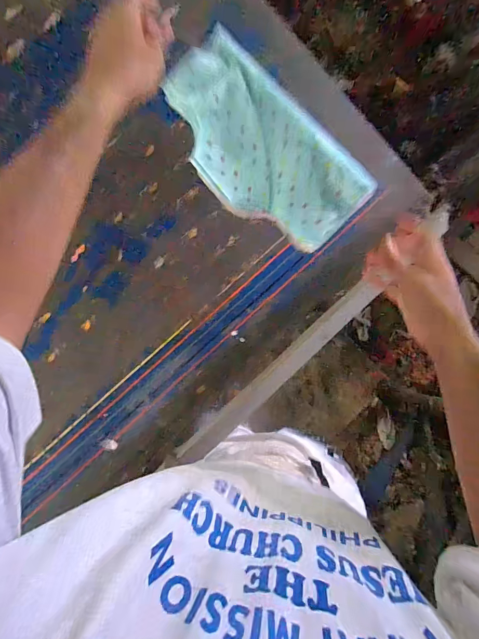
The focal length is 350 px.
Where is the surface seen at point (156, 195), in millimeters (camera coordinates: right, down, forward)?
(-142, -211, 593)

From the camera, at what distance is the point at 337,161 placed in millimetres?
467

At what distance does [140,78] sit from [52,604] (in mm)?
446

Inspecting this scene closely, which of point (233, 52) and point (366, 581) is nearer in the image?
point (366, 581)

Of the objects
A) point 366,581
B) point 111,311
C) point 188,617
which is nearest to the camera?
point 188,617

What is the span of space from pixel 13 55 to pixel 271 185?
310mm

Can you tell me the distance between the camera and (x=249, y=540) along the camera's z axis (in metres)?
0.303

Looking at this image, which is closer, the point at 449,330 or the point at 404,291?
the point at 449,330

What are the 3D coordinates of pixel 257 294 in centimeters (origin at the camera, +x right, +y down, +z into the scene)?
(3.2, -4.3, 60.7)

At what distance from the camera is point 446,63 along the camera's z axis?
3.080 ft

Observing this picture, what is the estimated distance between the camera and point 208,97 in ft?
1.605

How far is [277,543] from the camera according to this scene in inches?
11.86

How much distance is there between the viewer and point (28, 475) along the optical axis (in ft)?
1.824

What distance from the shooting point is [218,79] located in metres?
0.489

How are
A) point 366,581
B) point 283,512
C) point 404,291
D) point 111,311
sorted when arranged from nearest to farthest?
point 366,581 → point 283,512 → point 404,291 → point 111,311

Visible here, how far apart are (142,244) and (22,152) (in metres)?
0.284

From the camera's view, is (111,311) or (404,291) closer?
(404,291)

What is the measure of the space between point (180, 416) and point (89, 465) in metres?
0.167

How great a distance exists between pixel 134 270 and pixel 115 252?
4.3 cm

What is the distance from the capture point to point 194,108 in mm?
491

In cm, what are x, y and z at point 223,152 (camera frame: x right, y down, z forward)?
(-2.2, -23.4, 49.1)

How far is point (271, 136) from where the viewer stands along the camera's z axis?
49.5 centimetres

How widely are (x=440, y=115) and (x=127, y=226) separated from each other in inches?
38.69
